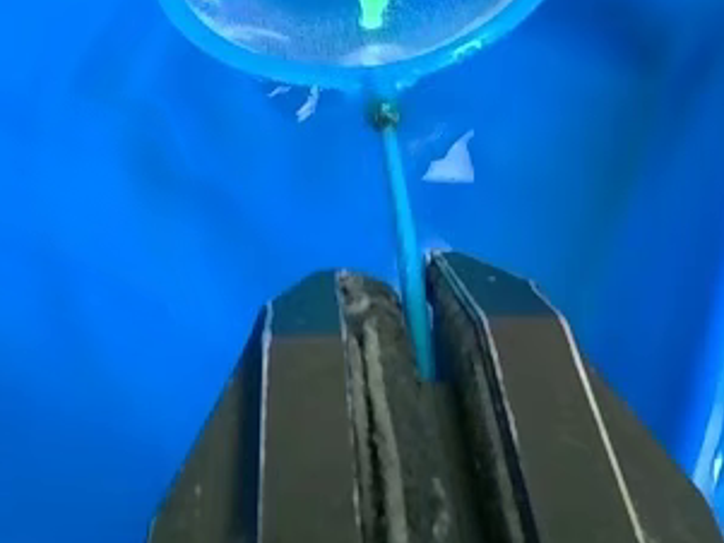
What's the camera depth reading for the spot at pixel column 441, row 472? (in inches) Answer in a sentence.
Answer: The range from the camera to the spot at pixel column 441, row 472 is 2.7 inches.
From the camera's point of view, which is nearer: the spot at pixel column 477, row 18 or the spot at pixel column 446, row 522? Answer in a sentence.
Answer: Between the spot at pixel column 446, row 522 and the spot at pixel column 477, row 18, the nearer to the camera turns out to be the spot at pixel column 446, row 522.
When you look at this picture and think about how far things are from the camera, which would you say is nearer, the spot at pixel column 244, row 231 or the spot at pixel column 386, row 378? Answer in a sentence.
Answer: Of the spot at pixel column 244, row 231 and the spot at pixel column 386, row 378, the camera is closer to the spot at pixel column 386, row 378.
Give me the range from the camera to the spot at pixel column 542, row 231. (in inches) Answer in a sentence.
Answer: The distance between the lens and the spot at pixel column 542, row 231 is 7.9 inches.
